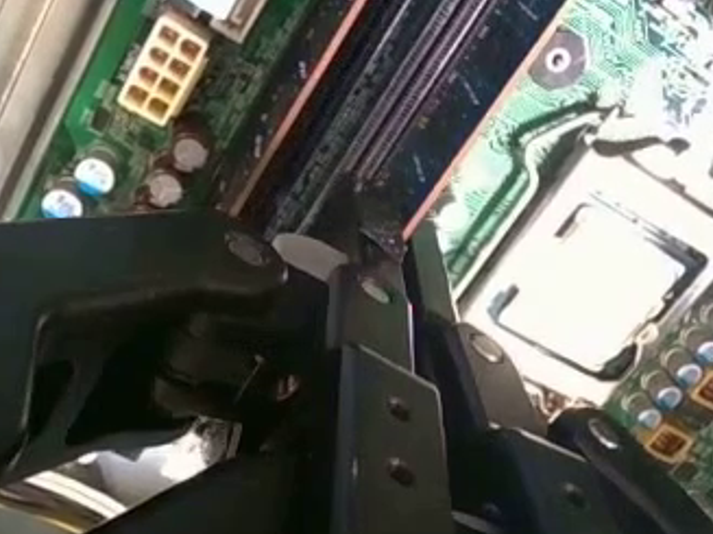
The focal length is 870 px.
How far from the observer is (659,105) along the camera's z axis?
0.184 m

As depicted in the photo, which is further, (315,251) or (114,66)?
(114,66)

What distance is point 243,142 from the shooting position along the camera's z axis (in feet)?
0.553

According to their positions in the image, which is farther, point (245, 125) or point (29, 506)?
point (29, 506)

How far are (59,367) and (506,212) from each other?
121mm

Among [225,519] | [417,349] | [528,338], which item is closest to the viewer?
[225,519]

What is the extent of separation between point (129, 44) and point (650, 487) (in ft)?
0.406

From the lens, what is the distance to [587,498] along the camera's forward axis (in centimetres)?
9.2

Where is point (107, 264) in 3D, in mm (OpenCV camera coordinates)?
(-27, 0, 95)

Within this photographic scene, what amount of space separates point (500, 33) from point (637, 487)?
8.7 centimetres

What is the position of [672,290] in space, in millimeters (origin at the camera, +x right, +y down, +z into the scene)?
(73, 6, 199)

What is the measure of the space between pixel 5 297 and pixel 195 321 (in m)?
0.025

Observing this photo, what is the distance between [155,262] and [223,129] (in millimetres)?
75

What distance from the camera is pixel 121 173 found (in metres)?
0.176

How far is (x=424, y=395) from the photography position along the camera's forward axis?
0.328ft

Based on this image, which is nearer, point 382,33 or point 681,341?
point 382,33

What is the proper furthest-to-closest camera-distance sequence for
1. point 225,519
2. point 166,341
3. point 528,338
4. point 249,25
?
1. point 528,338
2. point 249,25
3. point 166,341
4. point 225,519

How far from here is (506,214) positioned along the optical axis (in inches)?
7.47

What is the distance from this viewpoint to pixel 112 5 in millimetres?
175

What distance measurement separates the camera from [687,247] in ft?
0.641

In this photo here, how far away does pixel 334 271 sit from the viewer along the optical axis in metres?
0.124

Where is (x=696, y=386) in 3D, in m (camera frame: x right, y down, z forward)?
(0.083, 0.029, 0.211)

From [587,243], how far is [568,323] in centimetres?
2.0
